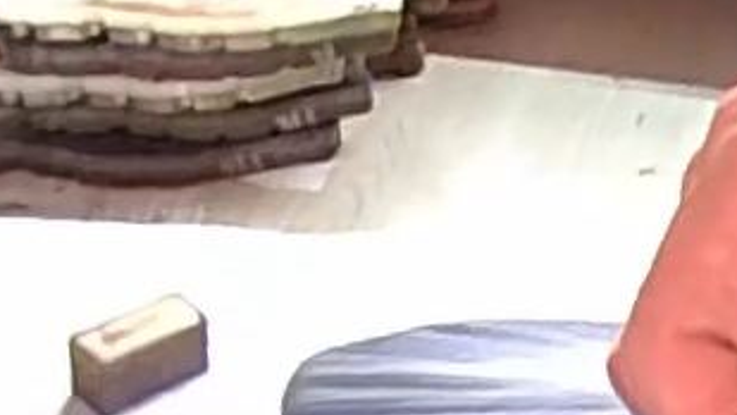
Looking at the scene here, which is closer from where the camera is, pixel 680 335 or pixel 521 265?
pixel 680 335

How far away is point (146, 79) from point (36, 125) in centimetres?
9.7

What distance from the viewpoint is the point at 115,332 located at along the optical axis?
826 mm

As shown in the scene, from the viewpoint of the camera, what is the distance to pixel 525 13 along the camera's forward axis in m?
1.228

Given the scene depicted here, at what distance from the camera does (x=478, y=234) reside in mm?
1025

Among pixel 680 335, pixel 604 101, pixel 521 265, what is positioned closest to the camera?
pixel 680 335

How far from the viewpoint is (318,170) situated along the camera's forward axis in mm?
1048

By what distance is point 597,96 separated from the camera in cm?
113.9

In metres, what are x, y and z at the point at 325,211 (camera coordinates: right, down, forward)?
(-0.028, 0.002, 1.051)

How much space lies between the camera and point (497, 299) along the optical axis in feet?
3.287

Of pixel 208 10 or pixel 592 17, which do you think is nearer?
pixel 208 10

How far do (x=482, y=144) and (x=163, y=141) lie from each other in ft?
0.730

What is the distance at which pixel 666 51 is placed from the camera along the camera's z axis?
1.242 metres

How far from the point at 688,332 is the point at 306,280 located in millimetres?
724

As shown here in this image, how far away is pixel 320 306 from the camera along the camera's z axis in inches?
38.37

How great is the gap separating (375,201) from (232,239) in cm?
14.1

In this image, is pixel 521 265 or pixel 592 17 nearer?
pixel 521 265

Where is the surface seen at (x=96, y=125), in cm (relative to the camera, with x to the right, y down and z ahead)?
(-18.2, -5.6, 107.1)

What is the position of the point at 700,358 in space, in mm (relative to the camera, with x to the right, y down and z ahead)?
(53, 25, 248)

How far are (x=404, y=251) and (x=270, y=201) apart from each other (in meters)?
0.102

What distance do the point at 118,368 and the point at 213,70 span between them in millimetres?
263

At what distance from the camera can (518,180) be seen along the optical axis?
41.66 inches

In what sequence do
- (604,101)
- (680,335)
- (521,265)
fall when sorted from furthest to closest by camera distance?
1. (604,101)
2. (521,265)
3. (680,335)
